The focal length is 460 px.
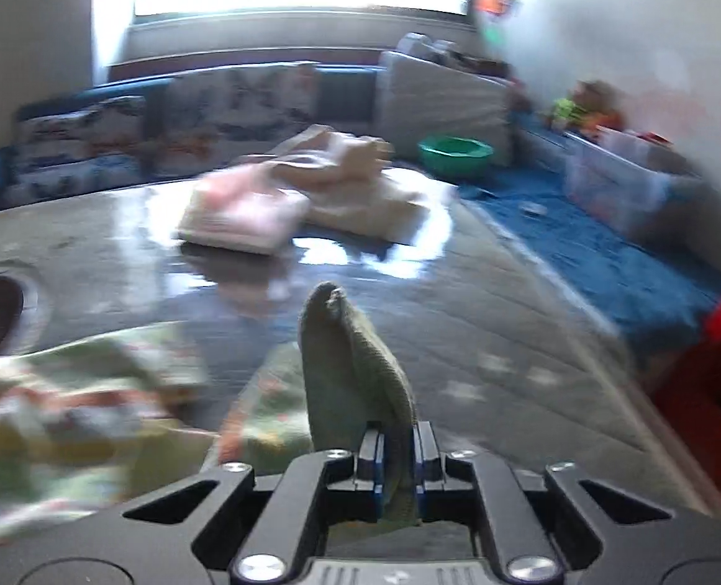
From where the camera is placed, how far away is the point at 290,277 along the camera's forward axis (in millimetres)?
405

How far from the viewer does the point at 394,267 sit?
0.427 meters

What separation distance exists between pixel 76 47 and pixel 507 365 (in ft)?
7.252

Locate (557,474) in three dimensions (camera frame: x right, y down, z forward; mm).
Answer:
(38, 35, 78)

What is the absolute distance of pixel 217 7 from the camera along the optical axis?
2255 mm

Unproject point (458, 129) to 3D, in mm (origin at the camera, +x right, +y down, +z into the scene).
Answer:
(400, -686, 1821)

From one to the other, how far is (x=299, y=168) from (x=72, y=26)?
1.898m

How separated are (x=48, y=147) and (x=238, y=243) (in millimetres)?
1706

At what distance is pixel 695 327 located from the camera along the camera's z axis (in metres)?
0.899

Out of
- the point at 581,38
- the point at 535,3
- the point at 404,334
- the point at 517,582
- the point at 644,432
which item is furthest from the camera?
the point at 535,3

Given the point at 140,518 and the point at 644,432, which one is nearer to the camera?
the point at 140,518

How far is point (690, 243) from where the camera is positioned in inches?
49.35

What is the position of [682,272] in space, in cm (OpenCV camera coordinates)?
(92.2, -7.4, 109.8)

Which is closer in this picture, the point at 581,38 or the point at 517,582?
the point at 517,582

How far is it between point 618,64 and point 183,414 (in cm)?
191.3

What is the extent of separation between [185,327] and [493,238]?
33.1 cm

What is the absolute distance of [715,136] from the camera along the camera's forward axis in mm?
1093

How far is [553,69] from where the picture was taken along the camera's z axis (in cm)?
186.4

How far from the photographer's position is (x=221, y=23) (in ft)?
7.094

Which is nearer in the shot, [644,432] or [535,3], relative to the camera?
[644,432]

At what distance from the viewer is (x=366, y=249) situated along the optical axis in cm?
45.5

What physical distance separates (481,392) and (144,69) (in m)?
2.271

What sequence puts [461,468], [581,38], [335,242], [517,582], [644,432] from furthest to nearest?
[581,38] > [335,242] > [644,432] > [461,468] > [517,582]
